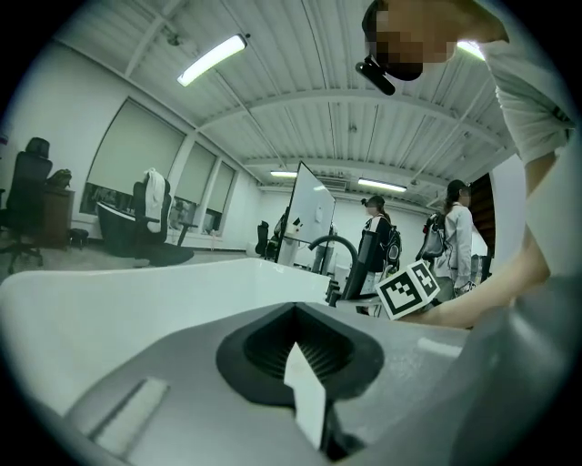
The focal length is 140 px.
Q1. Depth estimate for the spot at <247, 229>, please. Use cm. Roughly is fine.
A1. Approx. 449 cm

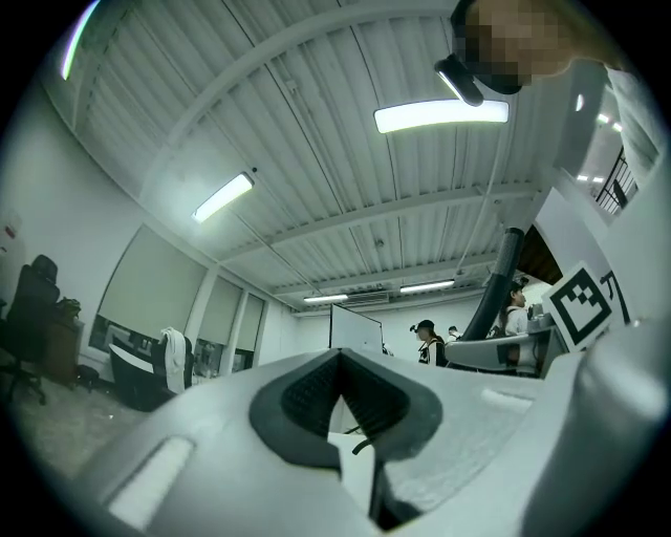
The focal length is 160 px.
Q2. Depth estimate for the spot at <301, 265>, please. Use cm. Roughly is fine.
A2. Approx. 314 cm

